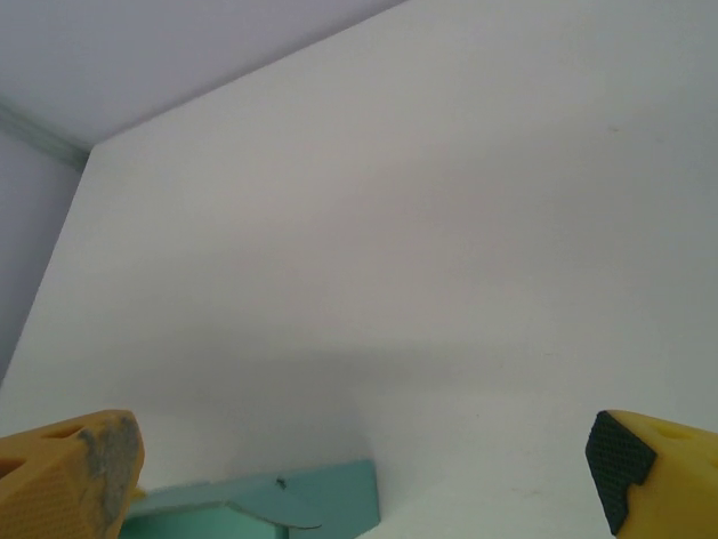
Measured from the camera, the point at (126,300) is 56 centimetres away.
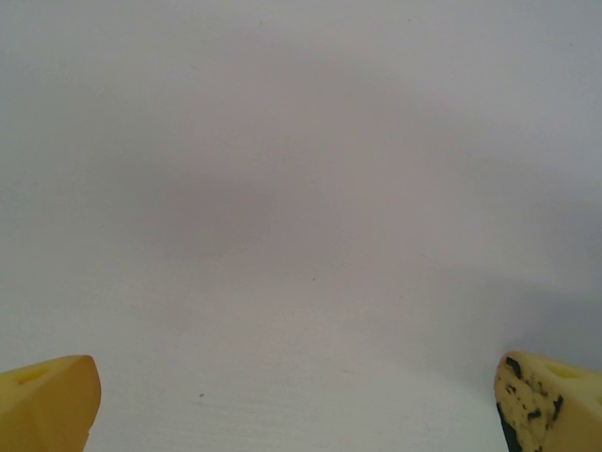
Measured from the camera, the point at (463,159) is 31 centimetres away.
